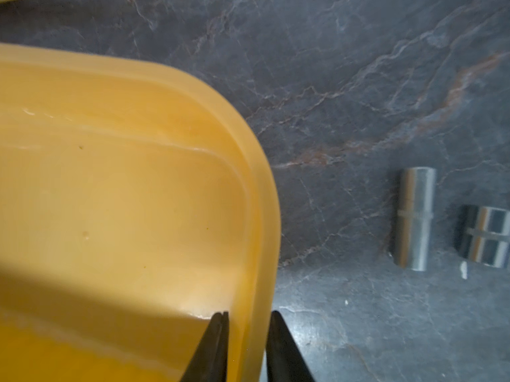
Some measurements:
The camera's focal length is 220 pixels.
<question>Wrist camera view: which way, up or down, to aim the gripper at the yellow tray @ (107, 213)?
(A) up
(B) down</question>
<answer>A</answer>
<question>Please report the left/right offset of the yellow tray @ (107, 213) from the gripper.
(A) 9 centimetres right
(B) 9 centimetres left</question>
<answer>B</answer>
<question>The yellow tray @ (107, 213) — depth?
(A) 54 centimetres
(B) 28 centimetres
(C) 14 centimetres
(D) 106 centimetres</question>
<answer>C</answer>
